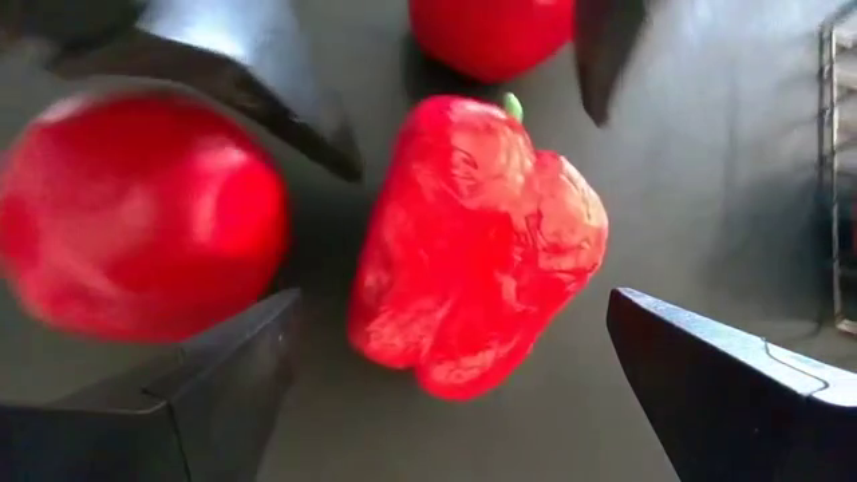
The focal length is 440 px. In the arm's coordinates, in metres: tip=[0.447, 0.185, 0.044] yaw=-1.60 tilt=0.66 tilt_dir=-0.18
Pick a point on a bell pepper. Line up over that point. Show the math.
Bell pepper: at (468, 241)
Spot straight below the gripper: (471, 316)
Error right in the image: about -0.003 m
Error up in the image: about 0.014 m
Image right, in the arm's axes = (cos(yaw), sin(yaw)) = (cos(-1.60), sin(-1.60)) = (-0.029, -1.000)
Image up, in the arm's axes = (-sin(yaw), cos(yaw)) = (1.000, -0.029)
Move = error right * image right + error up * image up = -0.003 * (-0.029, -1.000) + 0.014 * (1.000, -0.029) = (0.014, 0.003) m
Target = tip + move = (0.447, 0.185) + (0.014, 0.003) = (0.461, 0.188) m
Distance to move = sqrt(0.014^2 + 0.003^2) = 0.014 m
Lined up to begin with (within 0.02 m)? 0.014 < 0.02, so yes
